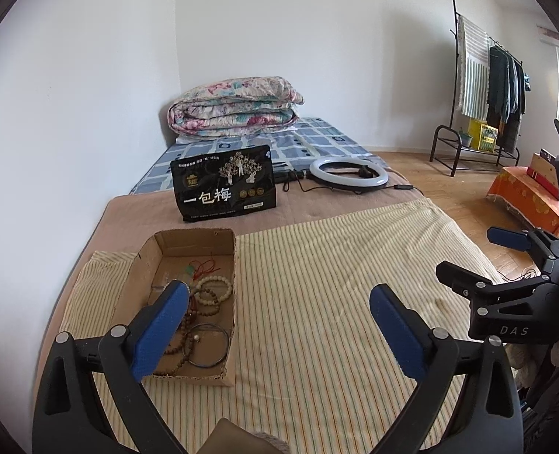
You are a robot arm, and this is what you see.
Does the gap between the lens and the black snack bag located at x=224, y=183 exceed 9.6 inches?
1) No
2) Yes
2)
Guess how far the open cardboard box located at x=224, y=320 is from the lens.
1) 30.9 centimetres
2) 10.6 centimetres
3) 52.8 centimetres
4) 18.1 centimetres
1)
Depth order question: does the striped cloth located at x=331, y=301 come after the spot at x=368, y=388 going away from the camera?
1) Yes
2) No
1)
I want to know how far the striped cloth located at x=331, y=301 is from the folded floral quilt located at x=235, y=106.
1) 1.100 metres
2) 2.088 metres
1)
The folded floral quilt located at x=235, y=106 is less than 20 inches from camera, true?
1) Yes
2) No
2)
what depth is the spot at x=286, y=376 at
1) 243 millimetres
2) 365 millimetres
1)
